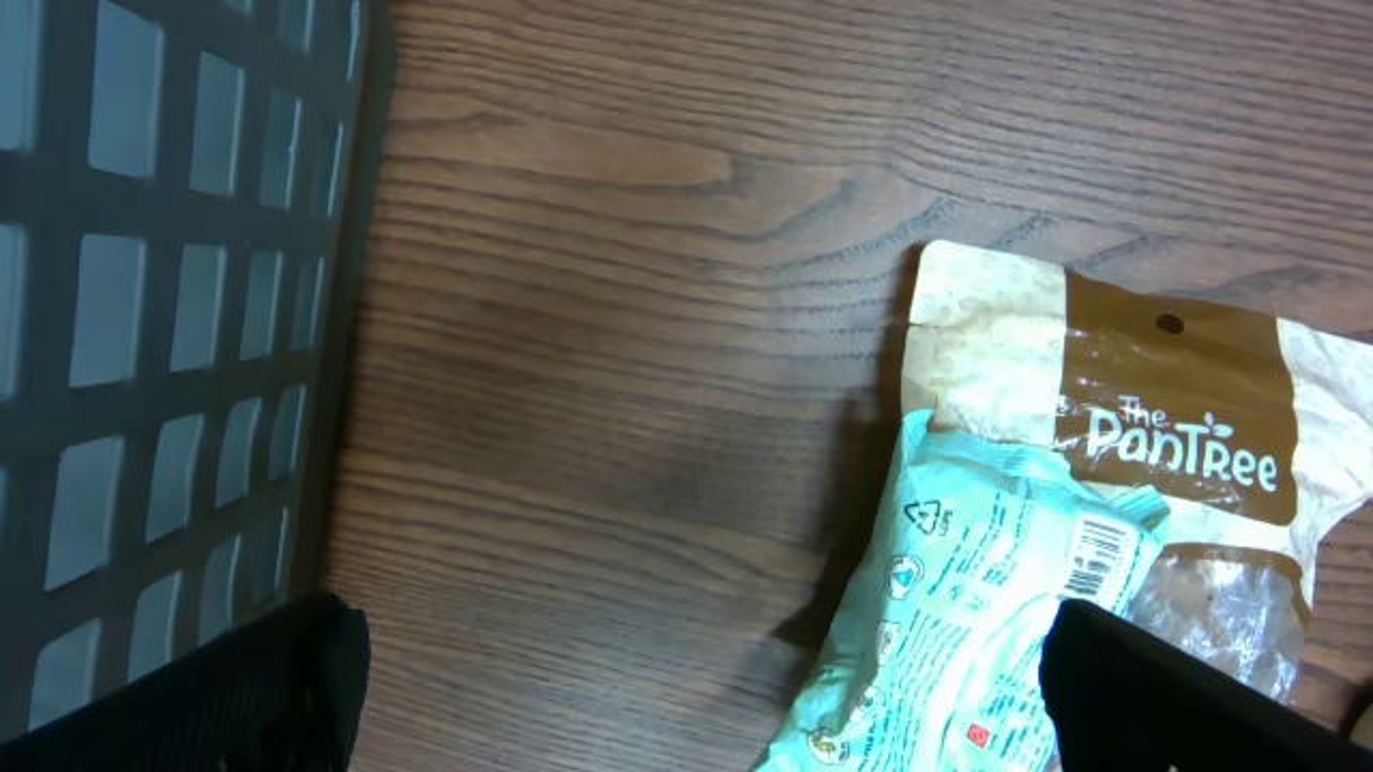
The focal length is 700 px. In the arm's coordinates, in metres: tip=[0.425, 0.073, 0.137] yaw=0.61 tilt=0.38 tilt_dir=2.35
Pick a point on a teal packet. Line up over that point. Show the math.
Teal packet: at (998, 543)
Spot straight below the gripper: (714, 451)
Offset right in the picture ≈ 0.076 m
Offset up in the picture ≈ -0.014 m
Picture right, in the arm's axes = (cos(yaw), sin(yaw)) = (cos(0.61), sin(0.61)) = (0.820, 0.573)
Picture up, in the arm's axes = (-sin(yaw), cos(yaw)) = (-0.573, 0.820)
Move = offset right * picture right + offset up * picture up = 0.076 * (0.820, 0.573) + (-0.014) * (-0.573, 0.820) = (0.070, 0.032) m
Target = tip + move = (0.425, 0.073) + (0.070, 0.032) = (0.495, 0.105) m
Distance to move = sqrt(0.070^2 + 0.032^2) = 0.077 m
Lined up to begin with (within 0.02 m)? 0.077 >= 0.02, so no
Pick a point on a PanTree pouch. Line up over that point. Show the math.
PanTree pouch: at (1193, 397)
Spot straight below the gripper: (714, 451)
Offset right in the picture ≈ 0.137 m
Offset up in the picture ≈ 0.023 m
Picture right, in the arm's axes = (cos(yaw), sin(yaw)) = (cos(0.61), sin(0.61)) = (0.820, 0.573)
Picture up, in the arm's axes = (-sin(yaw), cos(yaw)) = (-0.573, 0.820)
Move = offset right * picture right + offset up * picture up = 0.137 * (0.820, 0.573) + 0.023 * (-0.573, 0.820) = (0.099, 0.097) m
Target = tip + move = (0.425, 0.073) + (0.099, 0.097) = (0.524, 0.170) m
Distance to move = sqrt(0.099^2 + 0.097^2) = 0.139 m
Lined up to begin with (within 0.02 m)? 0.139 >= 0.02, so no
